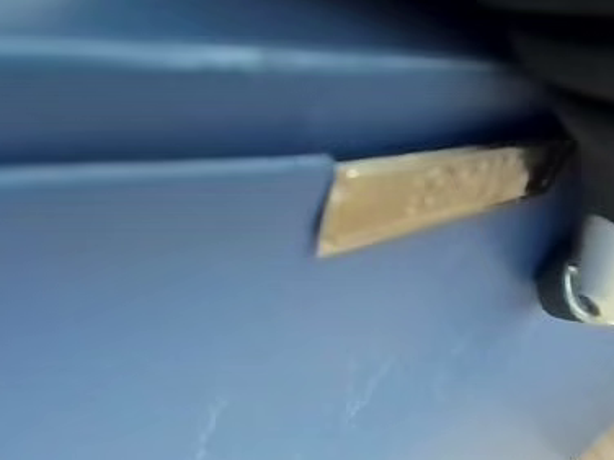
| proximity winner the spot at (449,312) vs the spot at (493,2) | the spot at (493,2) |
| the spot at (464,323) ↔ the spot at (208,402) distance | 4.8 centimetres |
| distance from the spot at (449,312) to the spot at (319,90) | 5.2 centimetres |
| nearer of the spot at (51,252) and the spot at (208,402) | the spot at (51,252) |
